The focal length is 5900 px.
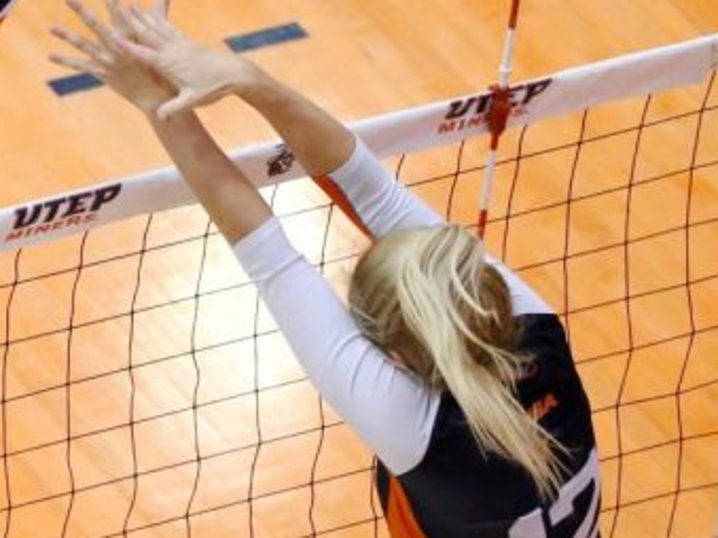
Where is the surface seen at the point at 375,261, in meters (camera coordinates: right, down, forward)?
(0.02, -0.01, 8.49)

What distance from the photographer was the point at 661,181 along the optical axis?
15.2 metres

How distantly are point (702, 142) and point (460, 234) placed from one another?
6.99 m

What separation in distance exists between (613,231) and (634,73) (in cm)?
466

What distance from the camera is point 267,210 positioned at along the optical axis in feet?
28.6

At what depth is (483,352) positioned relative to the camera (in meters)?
8.38

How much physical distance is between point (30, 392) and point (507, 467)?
17.2 ft

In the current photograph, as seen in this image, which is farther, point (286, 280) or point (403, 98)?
point (403, 98)

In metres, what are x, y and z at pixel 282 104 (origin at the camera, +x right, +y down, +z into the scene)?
(-0.11, -0.24, 8.74)

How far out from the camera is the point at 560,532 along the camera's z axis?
339 inches

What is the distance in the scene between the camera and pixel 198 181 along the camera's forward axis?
8708 mm

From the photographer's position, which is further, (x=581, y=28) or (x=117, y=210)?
(x=581, y=28)

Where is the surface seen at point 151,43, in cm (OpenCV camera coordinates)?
(-31, -34, 876)

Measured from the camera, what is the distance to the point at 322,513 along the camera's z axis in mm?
13385

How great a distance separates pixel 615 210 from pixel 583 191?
103 millimetres

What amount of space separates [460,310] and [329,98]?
715cm

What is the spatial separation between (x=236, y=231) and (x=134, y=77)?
31cm

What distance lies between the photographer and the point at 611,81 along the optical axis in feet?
33.2

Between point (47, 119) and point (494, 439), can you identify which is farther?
point (47, 119)

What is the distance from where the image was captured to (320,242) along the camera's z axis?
14.6 m

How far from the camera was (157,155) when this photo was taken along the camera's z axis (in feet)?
49.1
